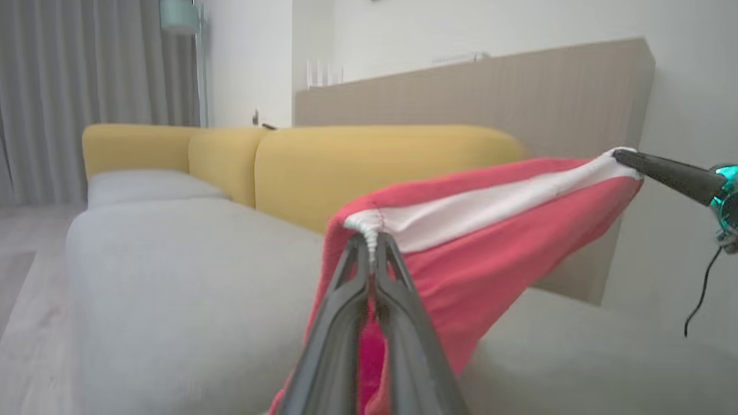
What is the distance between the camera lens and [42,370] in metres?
0.741

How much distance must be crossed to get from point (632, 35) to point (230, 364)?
4.079 ft

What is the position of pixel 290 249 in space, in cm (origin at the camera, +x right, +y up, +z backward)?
(-18.7, -10.0, -73.1)

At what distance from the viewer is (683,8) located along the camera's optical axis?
75.3cm

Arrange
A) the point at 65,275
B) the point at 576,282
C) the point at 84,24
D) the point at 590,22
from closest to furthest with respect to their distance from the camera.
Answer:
the point at 576,282, the point at 590,22, the point at 65,275, the point at 84,24

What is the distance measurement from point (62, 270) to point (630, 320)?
1992 millimetres

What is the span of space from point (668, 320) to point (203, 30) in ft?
11.934

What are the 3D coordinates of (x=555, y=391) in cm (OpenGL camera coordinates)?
(19.5, -19.2, -30.4)

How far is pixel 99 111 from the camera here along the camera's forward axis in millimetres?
2581

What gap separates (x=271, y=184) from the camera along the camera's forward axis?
1.318 meters

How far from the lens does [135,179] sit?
173.4 centimetres

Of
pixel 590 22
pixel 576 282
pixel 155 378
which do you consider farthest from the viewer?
pixel 590 22

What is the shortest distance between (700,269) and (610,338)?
2.054 feet

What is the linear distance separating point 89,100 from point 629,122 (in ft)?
11.686

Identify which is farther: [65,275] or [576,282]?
[65,275]

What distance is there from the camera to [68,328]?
921 mm

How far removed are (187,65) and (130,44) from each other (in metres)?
0.465

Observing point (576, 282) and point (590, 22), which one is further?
point (590, 22)

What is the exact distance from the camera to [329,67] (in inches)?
70.76

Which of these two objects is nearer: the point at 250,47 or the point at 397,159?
the point at 397,159

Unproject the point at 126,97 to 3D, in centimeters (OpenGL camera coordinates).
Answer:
(-217.2, 98.6, -269.8)

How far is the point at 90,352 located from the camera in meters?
0.413

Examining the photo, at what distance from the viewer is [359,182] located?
0.881 meters
